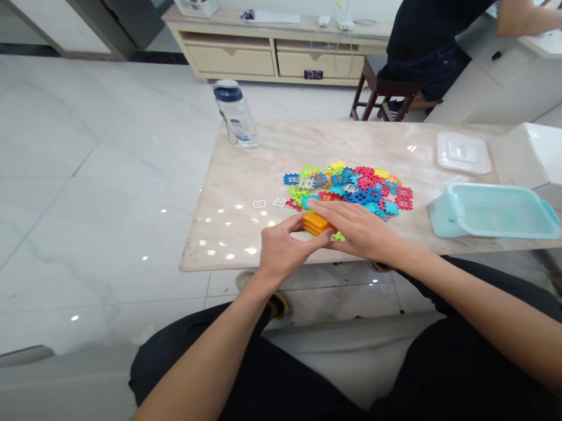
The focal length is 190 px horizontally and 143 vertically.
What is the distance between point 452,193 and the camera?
0.359 m

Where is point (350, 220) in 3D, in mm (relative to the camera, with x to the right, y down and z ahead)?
(100, 19, 252)

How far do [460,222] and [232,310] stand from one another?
0.479 meters

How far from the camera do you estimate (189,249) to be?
515mm

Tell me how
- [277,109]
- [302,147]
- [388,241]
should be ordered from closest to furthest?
[388,241]
[302,147]
[277,109]

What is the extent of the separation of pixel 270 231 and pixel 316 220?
7.3 cm

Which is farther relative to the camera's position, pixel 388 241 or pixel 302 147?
pixel 302 147

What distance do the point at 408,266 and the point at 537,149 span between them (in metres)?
0.699

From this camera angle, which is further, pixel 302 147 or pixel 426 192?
pixel 302 147

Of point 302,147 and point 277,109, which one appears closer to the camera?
point 302,147

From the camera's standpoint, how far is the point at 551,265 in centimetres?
65.6

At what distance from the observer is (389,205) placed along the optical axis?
47.0 centimetres

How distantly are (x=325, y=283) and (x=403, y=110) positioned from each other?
5.838 feet

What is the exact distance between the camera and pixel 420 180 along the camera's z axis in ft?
1.694

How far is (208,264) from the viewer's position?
48.6cm

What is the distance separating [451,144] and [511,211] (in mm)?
404

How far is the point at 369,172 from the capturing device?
0.530 m

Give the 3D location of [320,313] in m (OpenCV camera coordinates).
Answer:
(0.166, 0.568, 0.768)

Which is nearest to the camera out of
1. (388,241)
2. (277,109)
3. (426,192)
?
(388,241)

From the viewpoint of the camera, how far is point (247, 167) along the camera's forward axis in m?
0.618

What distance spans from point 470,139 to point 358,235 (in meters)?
0.845

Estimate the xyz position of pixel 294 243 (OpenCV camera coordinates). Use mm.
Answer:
(23, 65, 283)

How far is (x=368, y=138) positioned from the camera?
63.7cm
